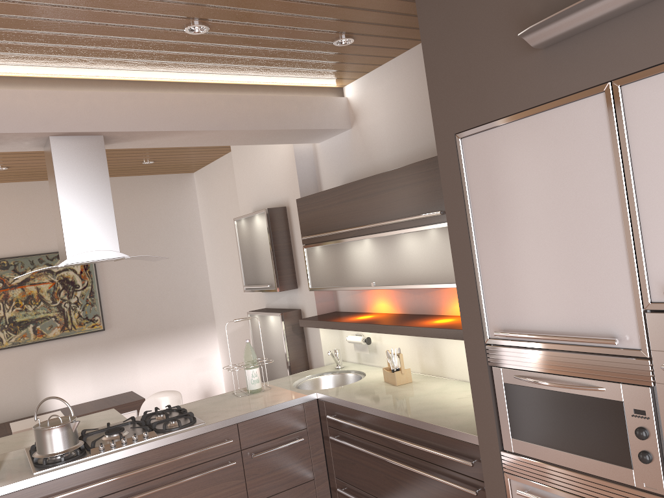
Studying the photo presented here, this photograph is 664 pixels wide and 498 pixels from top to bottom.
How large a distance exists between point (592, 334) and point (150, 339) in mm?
4829

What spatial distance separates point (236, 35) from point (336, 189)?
1045 mm

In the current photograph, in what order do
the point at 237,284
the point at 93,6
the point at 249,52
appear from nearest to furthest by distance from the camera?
the point at 93,6 → the point at 249,52 → the point at 237,284

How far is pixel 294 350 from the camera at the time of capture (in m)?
4.10

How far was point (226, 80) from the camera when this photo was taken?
10.4ft

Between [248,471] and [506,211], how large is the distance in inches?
77.6

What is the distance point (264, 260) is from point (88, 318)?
89.3 inches

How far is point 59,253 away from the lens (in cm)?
294

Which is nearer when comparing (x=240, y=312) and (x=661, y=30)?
(x=661, y=30)

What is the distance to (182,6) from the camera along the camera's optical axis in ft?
7.22

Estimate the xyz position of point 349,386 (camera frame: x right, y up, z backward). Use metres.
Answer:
(0.10, -0.79, -3.30)

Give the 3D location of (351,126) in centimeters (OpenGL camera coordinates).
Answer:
(12, 77, -362)

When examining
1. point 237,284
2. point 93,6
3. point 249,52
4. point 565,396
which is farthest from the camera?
point 237,284

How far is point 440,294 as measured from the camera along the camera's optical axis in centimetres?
312

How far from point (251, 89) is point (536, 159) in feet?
6.45

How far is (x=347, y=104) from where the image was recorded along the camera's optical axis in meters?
3.62

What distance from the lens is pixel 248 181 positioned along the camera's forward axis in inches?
182

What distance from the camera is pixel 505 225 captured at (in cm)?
194

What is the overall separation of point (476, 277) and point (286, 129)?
1.72 m

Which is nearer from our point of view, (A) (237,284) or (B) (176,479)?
(B) (176,479)

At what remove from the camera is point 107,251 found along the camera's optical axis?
2.86m

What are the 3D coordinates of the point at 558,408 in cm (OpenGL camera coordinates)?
(73, -51, -184)

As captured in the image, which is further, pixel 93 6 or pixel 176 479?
pixel 176 479
